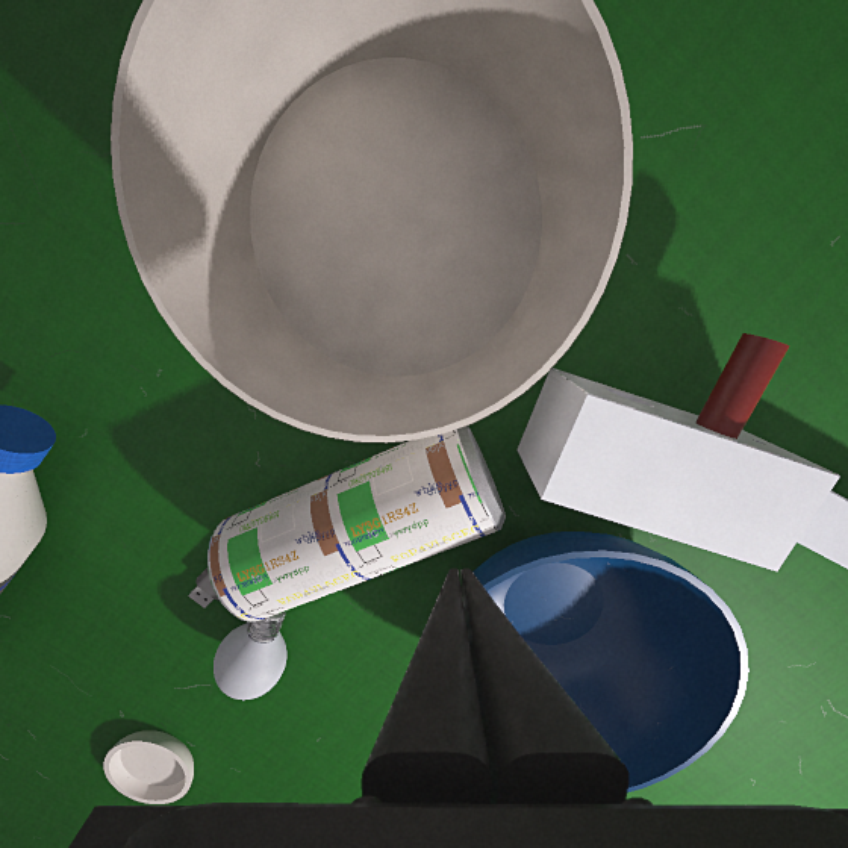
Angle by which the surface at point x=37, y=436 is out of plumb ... 0°
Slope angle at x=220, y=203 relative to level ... 86°
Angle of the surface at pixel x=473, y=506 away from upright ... 88°
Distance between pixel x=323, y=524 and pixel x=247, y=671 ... 0.108 m
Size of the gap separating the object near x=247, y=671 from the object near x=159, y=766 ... 0.089 m
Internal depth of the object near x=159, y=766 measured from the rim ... 0.008 m
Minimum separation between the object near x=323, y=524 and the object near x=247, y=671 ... 0.007 m
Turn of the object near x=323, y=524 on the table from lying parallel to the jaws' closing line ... 25°
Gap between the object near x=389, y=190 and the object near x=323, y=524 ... 0.018 m
